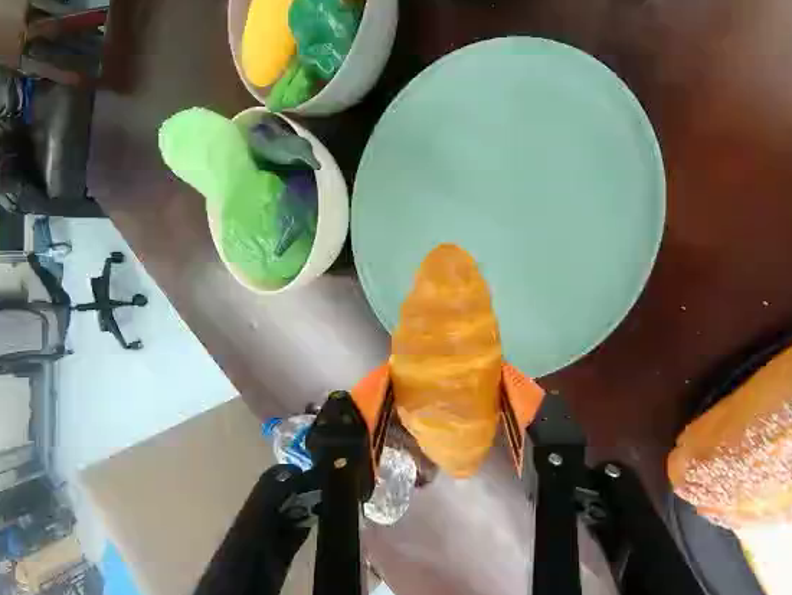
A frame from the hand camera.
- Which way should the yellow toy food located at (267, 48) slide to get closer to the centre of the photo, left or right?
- right
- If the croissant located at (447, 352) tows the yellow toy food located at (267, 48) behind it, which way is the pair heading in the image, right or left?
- right
